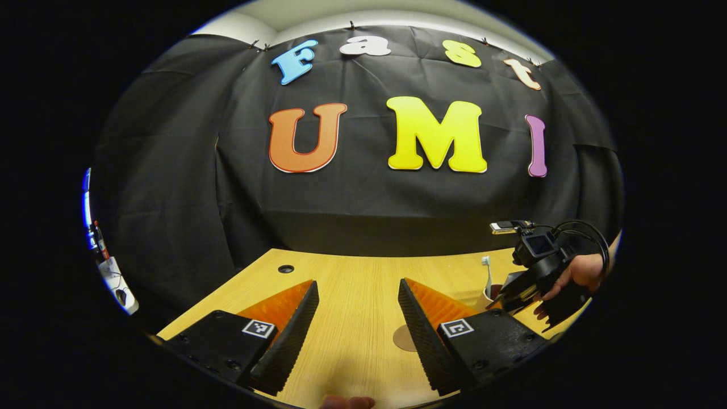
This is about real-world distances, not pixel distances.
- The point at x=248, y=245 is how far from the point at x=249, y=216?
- Around 0.138 m
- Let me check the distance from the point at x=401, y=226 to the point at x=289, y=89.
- Around 0.769 m
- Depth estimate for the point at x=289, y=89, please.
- Around 0.551 m
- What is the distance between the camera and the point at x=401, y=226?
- Around 0.587 m
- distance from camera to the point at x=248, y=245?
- Around 0.619 m
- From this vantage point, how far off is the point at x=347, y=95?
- Around 0.549 m
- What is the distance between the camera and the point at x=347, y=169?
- Around 0.573 m
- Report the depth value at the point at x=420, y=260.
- Around 0.591 m
